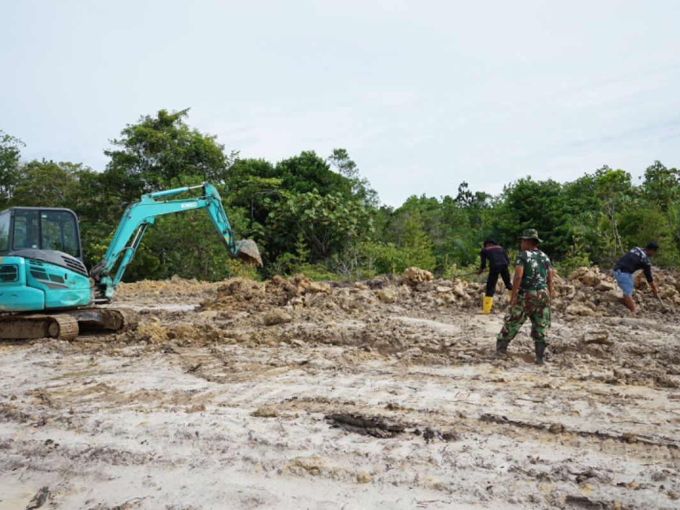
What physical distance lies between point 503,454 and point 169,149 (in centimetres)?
2376

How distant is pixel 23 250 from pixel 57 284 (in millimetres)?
762

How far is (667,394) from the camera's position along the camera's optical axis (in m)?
5.49

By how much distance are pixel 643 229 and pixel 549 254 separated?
374cm

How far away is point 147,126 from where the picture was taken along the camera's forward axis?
25940mm

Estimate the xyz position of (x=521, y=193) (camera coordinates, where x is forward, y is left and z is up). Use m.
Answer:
(23.83, -7.61, 2.58)

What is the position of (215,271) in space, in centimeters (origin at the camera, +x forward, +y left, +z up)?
(2276, 501, -66)

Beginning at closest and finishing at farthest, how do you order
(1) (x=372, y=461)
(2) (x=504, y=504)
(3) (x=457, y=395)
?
(2) (x=504, y=504)
(1) (x=372, y=461)
(3) (x=457, y=395)

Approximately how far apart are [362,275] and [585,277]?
8758 mm

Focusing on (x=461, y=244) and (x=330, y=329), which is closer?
(x=330, y=329)

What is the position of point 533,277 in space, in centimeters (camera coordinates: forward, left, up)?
(693, -235, -28)

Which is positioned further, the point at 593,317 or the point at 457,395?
the point at 593,317

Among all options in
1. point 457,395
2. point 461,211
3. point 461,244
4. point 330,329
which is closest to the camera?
point 457,395

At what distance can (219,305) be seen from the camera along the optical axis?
12838 millimetres

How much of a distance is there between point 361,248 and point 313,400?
17948mm

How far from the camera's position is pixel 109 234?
76.7ft

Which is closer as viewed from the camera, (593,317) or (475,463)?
(475,463)

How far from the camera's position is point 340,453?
4122 millimetres

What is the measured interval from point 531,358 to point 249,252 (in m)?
6.44

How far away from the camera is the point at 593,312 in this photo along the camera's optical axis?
33.8 feet

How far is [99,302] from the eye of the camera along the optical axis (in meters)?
11.0

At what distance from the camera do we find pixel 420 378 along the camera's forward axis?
637cm

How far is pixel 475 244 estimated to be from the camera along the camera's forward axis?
24.7m
